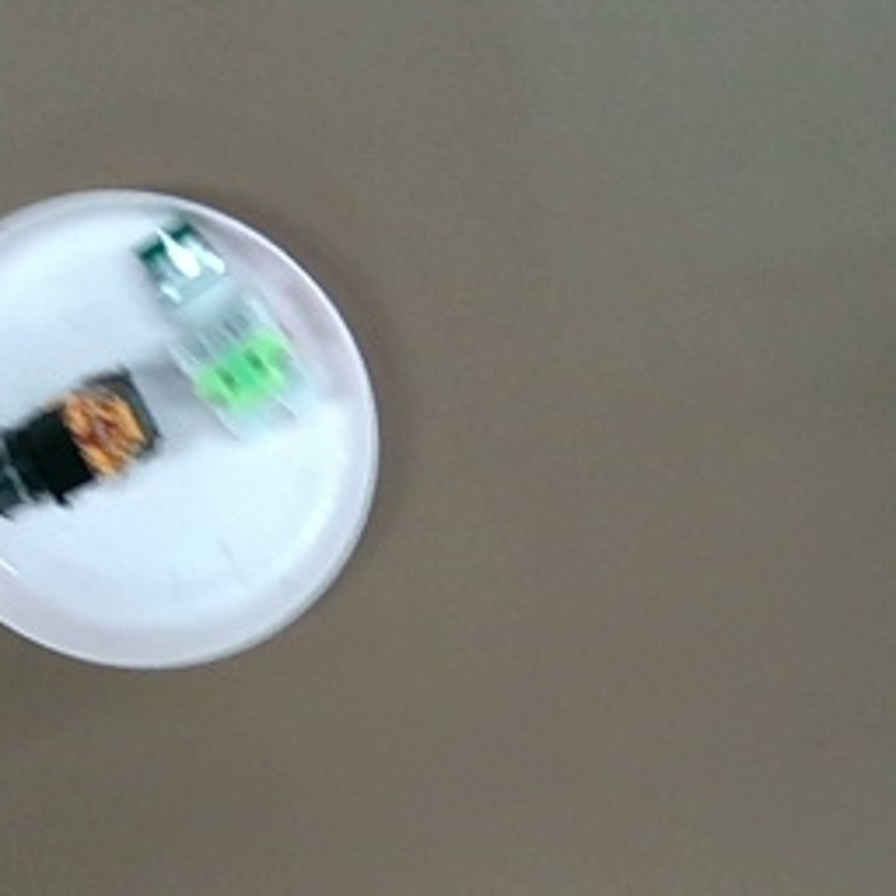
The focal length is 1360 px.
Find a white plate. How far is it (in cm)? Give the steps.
Location: (173, 565)
Opposite edges: (133, 194), (133, 666)
Size in pixels = 666 - 194 = 472 px
True size: about 18.5 cm
Depth = focal length * true size / size in pixels = 1360 * 18.5 / 472 = 53.3 cm
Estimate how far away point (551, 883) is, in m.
0.593
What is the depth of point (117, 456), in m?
0.513
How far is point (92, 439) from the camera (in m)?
0.509
